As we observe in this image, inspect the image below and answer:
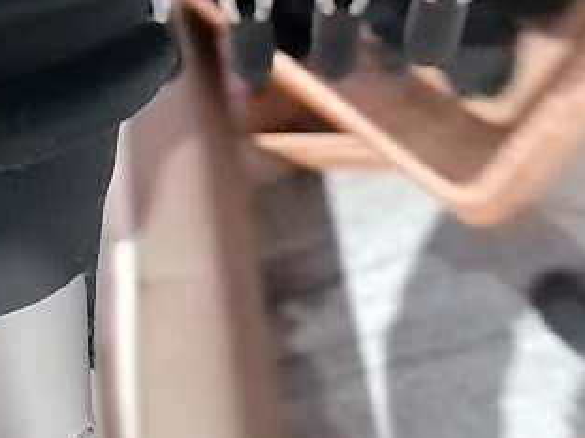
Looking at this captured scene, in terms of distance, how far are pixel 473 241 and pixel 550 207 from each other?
80 millimetres

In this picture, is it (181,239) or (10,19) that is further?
(181,239)

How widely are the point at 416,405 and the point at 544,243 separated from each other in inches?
8.22

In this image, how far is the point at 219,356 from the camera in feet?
1.551

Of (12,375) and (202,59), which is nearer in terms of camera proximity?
(12,375)

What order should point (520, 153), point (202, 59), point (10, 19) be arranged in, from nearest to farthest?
point (10, 19) < point (520, 153) < point (202, 59)

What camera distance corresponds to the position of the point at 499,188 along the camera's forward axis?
0.415 meters

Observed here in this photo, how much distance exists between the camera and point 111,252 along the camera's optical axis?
0.506 meters

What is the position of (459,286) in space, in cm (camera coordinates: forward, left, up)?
(63.6, -17.4, -7.1)

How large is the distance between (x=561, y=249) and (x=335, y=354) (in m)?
0.256

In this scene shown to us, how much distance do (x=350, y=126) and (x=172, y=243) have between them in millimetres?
181

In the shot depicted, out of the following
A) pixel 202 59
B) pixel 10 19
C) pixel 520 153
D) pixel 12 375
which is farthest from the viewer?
pixel 202 59

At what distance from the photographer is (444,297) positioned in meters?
0.640

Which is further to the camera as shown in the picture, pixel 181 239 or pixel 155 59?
pixel 181 239

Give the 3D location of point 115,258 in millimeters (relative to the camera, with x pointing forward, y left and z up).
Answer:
(505, 153, -34)

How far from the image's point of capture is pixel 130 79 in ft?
0.196

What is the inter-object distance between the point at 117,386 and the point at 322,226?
12.76 inches

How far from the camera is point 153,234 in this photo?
508 millimetres

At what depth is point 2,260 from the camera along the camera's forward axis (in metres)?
0.063

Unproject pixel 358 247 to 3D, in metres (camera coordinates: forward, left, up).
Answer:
(0.686, -0.075, -0.032)

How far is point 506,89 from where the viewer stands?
20.78 inches

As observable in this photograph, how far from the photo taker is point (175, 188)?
521 millimetres

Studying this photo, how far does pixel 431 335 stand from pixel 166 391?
29.9 cm
